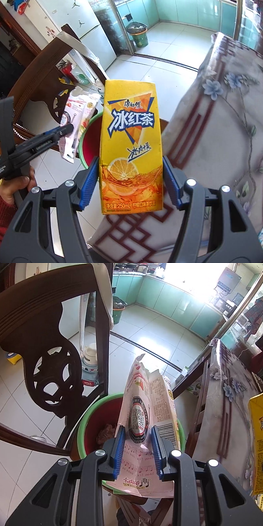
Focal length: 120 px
The straight-line distance between the green-rimmed red plastic bin @ column 89, row 417 and the torn pink paper snack box @ column 148, row 412 is 0.17m.
Between the spot at column 207, row 336 and the green-rimmed red plastic bin @ column 89, row 417, the one closer to the camera is the green-rimmed red plastic bin @ column 89, row 417.
Going straight from the spot at column 153, row 471 to the spot at column 144, row 454 covers 0.02m.
The distance from the camera to the torn pink paper snack box @ column 148, row 412 comes out to 0.12m.
Of the spot at column 187, row 348 and the spot at column 127, row 356, the one nearer the lens is the spot at column 127, row 356.
